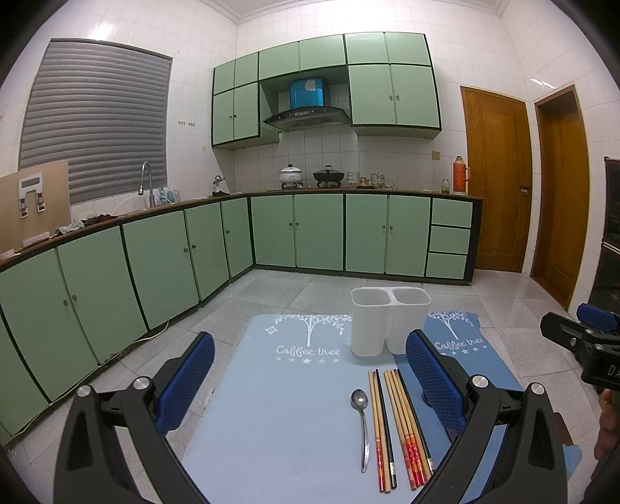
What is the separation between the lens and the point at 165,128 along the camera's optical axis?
164.9 centimetres

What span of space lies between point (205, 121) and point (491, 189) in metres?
3.211

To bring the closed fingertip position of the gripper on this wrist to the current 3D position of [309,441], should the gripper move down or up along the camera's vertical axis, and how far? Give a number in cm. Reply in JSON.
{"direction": "down", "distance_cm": 21.7}

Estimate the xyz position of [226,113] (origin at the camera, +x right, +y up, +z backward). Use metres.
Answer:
(-0.908, 1.642, -2.099)

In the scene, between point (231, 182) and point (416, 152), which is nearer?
point (416, 152)

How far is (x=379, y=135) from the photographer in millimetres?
2086

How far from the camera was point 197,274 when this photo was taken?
1.615m

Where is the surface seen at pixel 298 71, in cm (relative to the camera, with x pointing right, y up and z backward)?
(-10.8, 184.8, -172.9)

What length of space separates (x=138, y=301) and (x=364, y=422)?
1.426 metres

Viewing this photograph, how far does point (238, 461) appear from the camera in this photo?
0.751 ft

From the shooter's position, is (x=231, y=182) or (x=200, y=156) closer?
(x=200, y=156)

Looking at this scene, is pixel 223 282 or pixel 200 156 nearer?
pixel 223 282

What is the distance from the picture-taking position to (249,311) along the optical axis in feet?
5.364

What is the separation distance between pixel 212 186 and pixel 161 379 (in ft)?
8.990

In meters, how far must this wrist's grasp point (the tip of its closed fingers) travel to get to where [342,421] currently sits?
0.271

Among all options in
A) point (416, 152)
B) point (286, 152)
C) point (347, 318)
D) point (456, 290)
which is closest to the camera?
point (347, 318)

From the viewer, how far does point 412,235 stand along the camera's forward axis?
1856 millimetres

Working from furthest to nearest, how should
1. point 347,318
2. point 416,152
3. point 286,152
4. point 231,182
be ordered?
point 231,182
point 286,152
point 416,152
point 347,318

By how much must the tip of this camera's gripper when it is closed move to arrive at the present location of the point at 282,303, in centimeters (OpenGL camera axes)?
(-20.4, -26.2, -161.6)

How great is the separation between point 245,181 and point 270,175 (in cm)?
35.5

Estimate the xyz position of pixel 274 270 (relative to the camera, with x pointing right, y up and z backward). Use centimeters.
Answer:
(-36.3, -6.4, -240.3)

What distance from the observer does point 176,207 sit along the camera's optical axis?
1371mm

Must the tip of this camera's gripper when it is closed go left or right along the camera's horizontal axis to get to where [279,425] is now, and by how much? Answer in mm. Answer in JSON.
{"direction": "left", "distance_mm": 45}

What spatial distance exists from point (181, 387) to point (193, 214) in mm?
1710

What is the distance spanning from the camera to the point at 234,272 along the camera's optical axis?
2122mm

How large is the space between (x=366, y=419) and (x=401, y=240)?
5.890 feet

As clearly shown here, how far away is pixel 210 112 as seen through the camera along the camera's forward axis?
213.9 cm
